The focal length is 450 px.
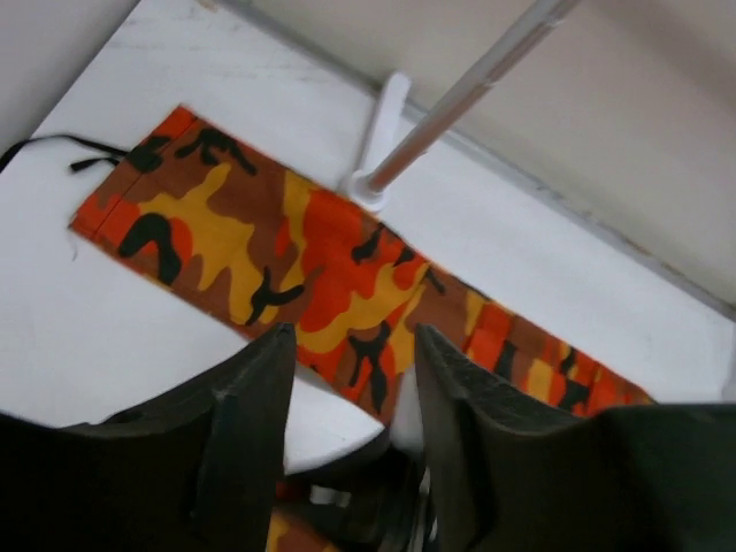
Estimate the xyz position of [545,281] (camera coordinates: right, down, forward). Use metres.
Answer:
(0.251, -0.002, 0.646)

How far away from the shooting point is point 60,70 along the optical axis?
46.8 centimetres

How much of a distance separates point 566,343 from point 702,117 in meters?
0.32

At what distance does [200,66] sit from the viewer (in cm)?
52.3

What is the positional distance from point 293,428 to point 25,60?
43.8cm

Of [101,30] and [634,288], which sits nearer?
[101,30]

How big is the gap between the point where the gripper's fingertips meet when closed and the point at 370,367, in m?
0.38

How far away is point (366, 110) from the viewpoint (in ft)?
1.96

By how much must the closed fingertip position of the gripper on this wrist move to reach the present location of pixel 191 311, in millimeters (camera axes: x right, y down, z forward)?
(-179, 13, 311)

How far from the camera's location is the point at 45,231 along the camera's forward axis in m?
0.43

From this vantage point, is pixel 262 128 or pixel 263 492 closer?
pixel 263 492

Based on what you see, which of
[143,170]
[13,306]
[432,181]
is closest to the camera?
[13,306]

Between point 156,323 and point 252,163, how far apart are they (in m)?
0.21

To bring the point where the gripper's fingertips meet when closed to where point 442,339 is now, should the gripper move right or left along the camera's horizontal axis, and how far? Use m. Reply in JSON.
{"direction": "right", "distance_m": 0.025}

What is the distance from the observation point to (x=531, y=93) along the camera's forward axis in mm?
556

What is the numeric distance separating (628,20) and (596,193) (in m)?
0.28

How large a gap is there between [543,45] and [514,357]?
1.222 feet

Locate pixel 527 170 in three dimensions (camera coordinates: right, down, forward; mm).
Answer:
(236, -169, 679)

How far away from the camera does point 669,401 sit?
683mm

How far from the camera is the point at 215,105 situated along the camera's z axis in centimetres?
51.9

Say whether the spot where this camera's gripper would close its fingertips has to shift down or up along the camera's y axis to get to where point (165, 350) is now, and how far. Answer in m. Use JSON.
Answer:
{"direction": "down", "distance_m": 0.051}

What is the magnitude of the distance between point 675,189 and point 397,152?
427mm

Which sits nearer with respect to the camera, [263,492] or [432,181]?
[263,492]

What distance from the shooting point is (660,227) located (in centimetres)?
69.3

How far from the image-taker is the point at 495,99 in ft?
1.91

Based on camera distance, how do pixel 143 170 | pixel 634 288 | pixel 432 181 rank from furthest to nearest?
pixel 634 288 → pixel 432 181 → pixel 143 170

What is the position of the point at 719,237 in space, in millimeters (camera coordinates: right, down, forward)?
(523, -68, 669)
